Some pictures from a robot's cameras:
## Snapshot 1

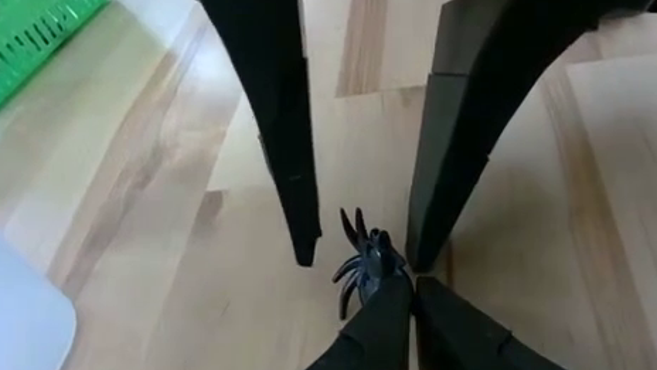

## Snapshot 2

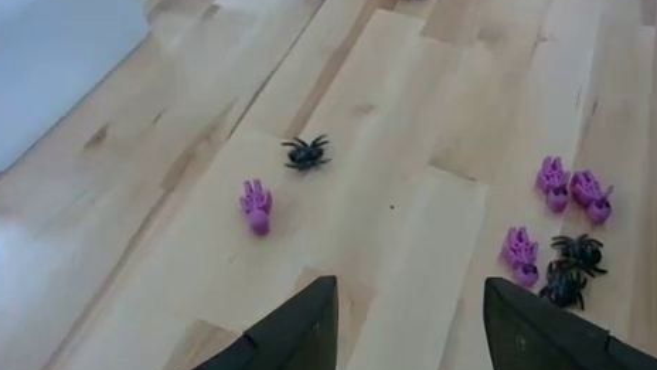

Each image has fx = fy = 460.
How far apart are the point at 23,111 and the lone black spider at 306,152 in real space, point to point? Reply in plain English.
Looks like 205 mm.
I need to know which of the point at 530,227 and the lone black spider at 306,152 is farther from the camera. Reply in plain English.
The lone black spider at 306,152 is the more distant one.
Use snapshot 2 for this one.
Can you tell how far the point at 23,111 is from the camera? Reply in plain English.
Roughly 344 mm from the viewpoint.
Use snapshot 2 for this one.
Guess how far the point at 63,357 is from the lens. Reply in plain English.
The point at 63,357 sits about 241 mm away.
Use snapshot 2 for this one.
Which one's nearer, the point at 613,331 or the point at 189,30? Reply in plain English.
The point at 613,331 is closer to the camera.
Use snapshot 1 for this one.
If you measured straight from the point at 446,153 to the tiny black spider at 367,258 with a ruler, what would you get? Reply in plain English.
I'd say 36 mm.
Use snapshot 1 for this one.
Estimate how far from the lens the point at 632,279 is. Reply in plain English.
103 mm.
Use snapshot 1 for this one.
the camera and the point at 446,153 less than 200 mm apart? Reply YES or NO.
YES
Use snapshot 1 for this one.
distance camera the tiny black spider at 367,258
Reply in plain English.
Approximately 122 mm.
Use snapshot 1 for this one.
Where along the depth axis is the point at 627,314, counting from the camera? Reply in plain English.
Roughly 99 mm from the viewpoint.
